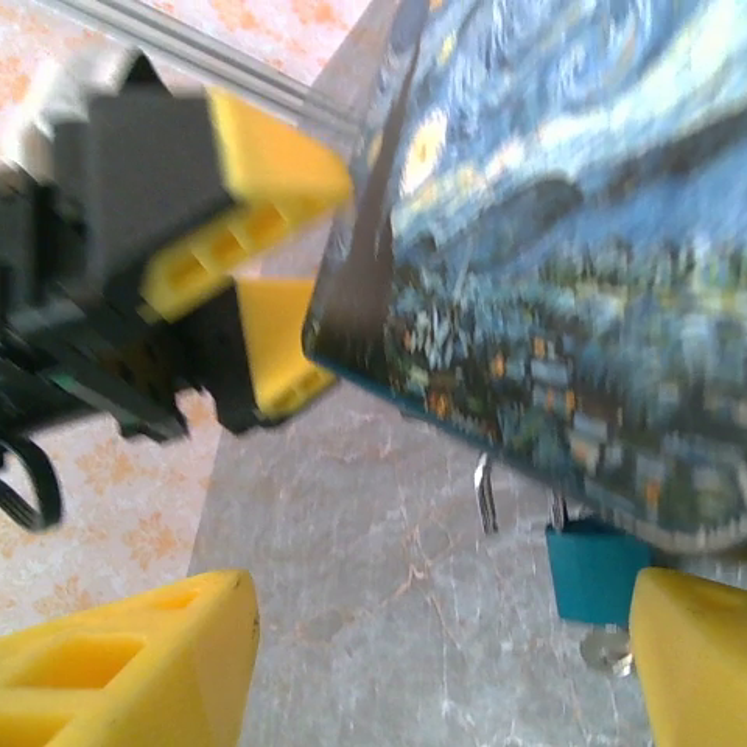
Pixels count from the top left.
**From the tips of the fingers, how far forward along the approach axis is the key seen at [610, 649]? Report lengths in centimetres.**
4.1 cm

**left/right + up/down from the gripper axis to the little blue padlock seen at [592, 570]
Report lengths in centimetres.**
3.4 cm right, then 2.9 cm down

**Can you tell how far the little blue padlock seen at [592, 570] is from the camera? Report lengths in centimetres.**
13.8 cm

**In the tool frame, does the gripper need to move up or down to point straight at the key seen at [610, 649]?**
down

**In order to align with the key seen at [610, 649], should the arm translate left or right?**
right

